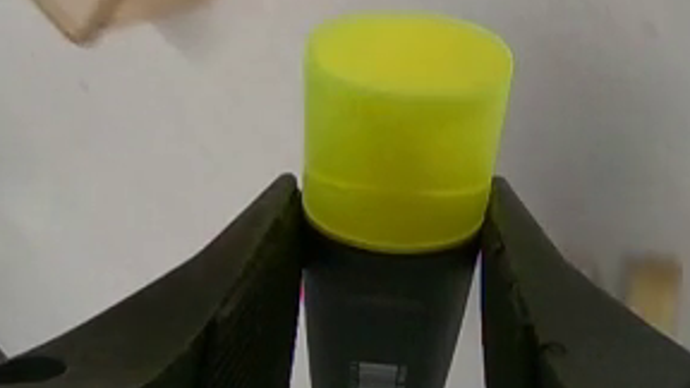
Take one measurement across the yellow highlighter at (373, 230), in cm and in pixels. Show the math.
True span ≈ 2.4 cm
Edges: (311, 229), (477, 232)
Span in pixels = sqrt((477 - 311)^2 + (232 - 229)^2) = 166 px
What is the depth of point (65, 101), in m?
0.37
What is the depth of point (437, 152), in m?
0.12
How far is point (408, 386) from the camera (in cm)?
15.6
